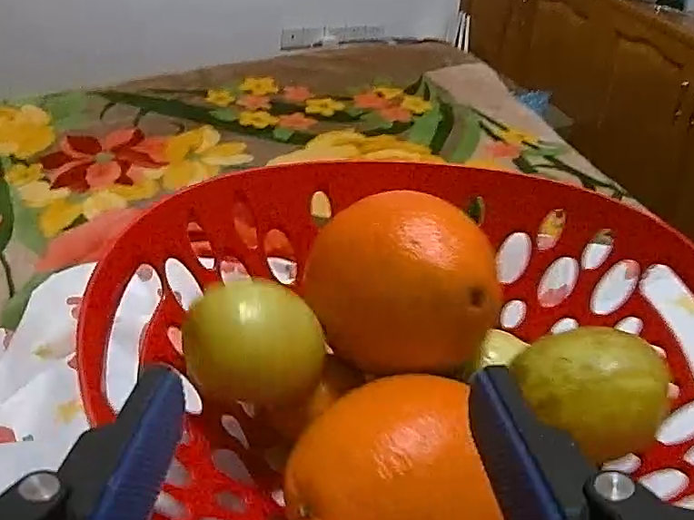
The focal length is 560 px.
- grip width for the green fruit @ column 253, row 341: 2 in.
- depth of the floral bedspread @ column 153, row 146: 39 in.
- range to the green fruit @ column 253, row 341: 7 in.
